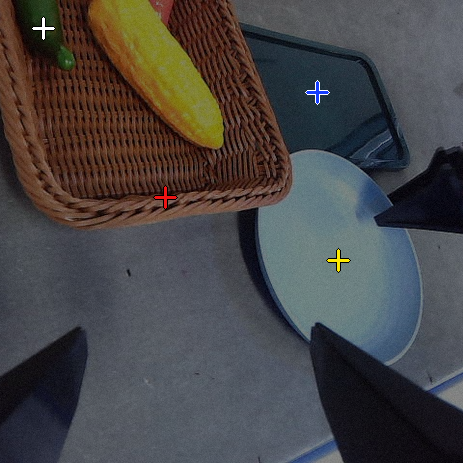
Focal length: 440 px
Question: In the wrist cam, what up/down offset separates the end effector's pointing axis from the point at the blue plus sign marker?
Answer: up 46 mm

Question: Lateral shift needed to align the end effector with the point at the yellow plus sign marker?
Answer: right 130 mm

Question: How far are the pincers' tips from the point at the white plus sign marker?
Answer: 251 mm

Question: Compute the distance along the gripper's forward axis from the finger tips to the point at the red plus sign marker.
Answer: 146 mm

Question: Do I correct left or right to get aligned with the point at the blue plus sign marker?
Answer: right

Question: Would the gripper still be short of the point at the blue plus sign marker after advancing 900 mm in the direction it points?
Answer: no

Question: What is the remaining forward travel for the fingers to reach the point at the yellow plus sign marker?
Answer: 276 mm

